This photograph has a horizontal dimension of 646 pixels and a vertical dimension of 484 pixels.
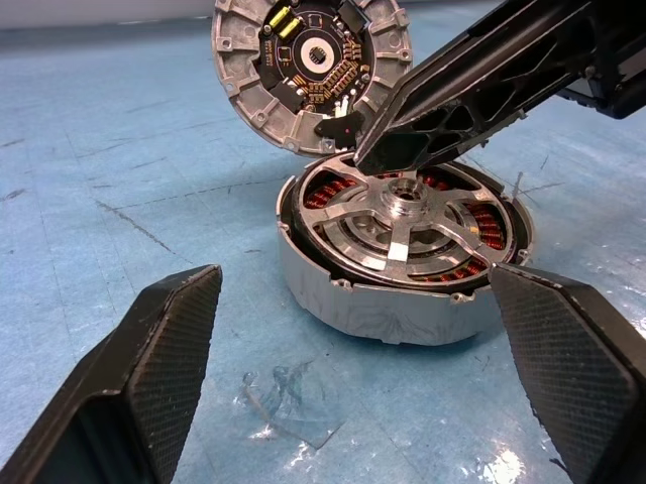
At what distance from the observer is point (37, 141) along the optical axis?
0.255 metres

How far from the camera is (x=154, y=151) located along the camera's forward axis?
0.809ft

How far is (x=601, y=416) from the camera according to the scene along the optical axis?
65 millimetres

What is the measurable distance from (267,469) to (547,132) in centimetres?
28.0

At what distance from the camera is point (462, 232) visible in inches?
5.51

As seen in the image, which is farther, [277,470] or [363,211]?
[363,211]

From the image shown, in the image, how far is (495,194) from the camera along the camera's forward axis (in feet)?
0.515

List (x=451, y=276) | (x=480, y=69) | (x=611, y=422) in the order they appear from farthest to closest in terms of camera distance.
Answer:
(x=451, y=276), (x=480, y=69), (x=611, y=422)

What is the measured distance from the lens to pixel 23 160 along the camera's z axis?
23.4 cm

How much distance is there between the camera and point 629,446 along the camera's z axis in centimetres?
6.1

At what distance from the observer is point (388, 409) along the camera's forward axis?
0.401 ft

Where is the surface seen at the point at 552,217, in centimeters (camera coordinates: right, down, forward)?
(11.7, -1.4, 20.1)

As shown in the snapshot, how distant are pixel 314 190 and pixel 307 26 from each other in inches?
3.01

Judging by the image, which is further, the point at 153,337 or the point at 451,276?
the point at 451,276

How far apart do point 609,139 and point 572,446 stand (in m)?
0.270

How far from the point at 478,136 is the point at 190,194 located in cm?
14.9

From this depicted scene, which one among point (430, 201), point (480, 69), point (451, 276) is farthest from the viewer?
point (430, 201)

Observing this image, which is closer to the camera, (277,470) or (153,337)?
(153,337)

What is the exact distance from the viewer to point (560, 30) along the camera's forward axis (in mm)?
99

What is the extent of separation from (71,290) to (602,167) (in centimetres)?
29.2

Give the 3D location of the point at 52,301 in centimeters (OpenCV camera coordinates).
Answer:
(-10.4, 2.3, 15.2)

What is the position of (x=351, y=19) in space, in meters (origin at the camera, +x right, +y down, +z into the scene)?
(0.013, -0.100, 0.176)

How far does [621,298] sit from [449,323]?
91 mm
